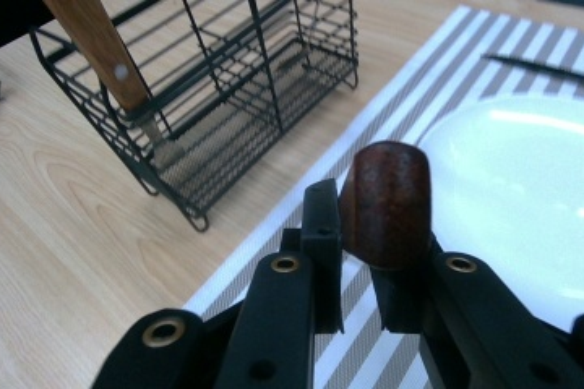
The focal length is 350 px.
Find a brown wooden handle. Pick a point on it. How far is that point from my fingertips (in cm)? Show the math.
Where the fingertips would meet: pixel (345, 214), depth ≈ 11.2 cm
Brown wooden handle: pixel (81, 17), depth ≈ 12.7 cm
Forward = object depth − fingertip depth = 12.7 − 11.2 = 1.5 cm
Right of the fingertips ≈ -9.4 cm
Down from the fingertips ≈ -7.1 cm
Distance = √(forward² + right² + down²) = √(1.5² + (-9.4)² + (-7.1)²) = 11.9 cm
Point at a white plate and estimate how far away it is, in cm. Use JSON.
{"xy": [545, 162], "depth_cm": 27.0}
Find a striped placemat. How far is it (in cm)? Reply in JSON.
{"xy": [367, 359], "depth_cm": 20.7}
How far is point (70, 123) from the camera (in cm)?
36.9
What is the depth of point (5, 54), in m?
0.474
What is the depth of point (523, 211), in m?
0.249
